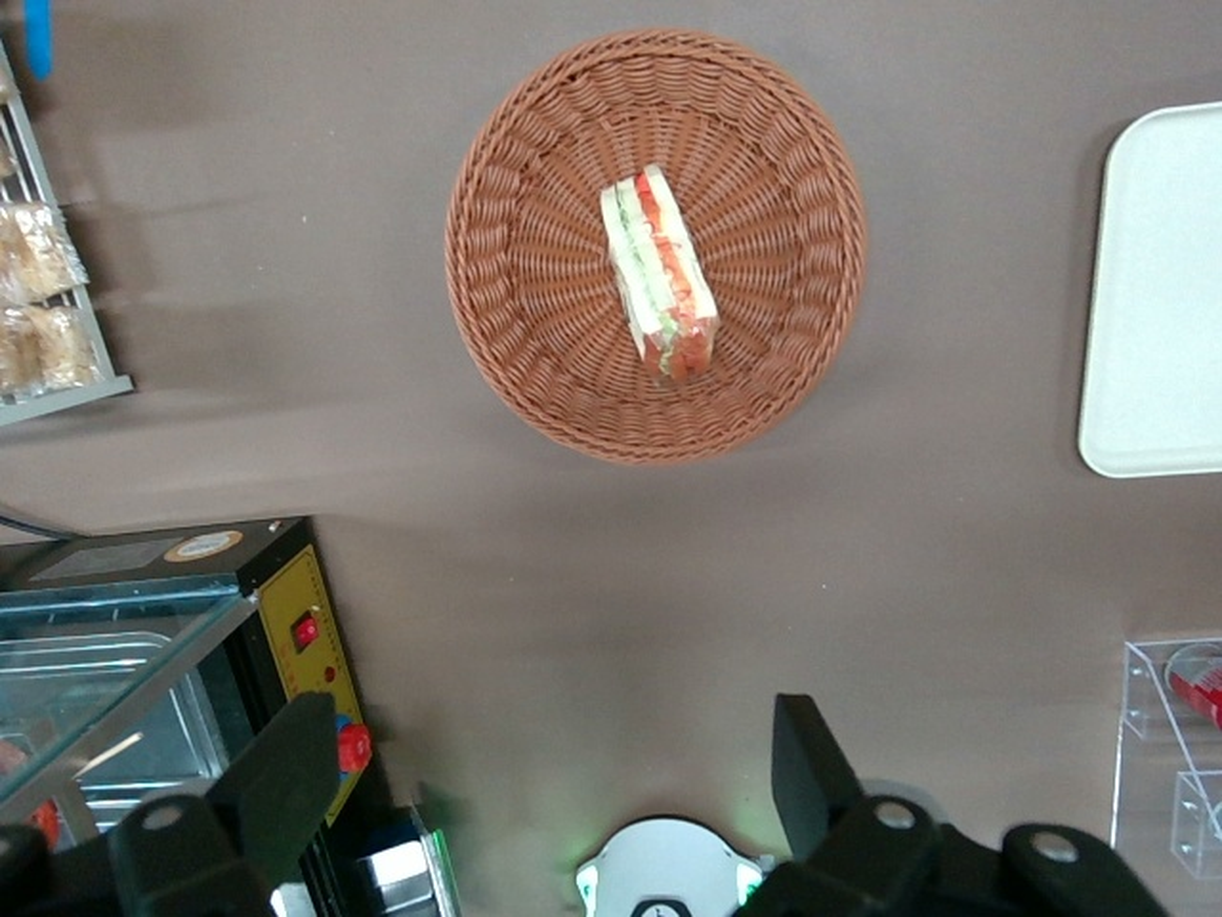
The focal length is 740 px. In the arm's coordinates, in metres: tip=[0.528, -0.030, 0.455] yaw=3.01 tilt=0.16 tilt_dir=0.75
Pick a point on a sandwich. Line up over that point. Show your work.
Sandwich: pixel (659, 277)
Going straight down, the gripper lands at: (655, 374)
Gap right in the image ≈ 0.006 m
Gap up in the image ≈ 0.077 m
Image right, in the arm's axes = (cos(yaw), sin(yaw)) = (cos(3.01), sin(3.01)) = (-0.991, 0.131)
Image up, in the arm's axes = (-sin(yaw), cos(yaw)) = (-0.131, -0.991)
Move = gap right * image right + gap up * image up = 0.006 * (-0.991, 0.131) + 0.077 * (-0.131, -0.991) = (-0.016, -0.076) m
Target = tip + move = (0.528, -0.030) + (-0.016, -0.076) = (0.512, -0.106) m
Length of the move = sqrt((-0.016)^2 + (-0.076)^2) = 0.078 m
Lined up before the move (within 0.02 m)? 0.078 >= 0.02, so no
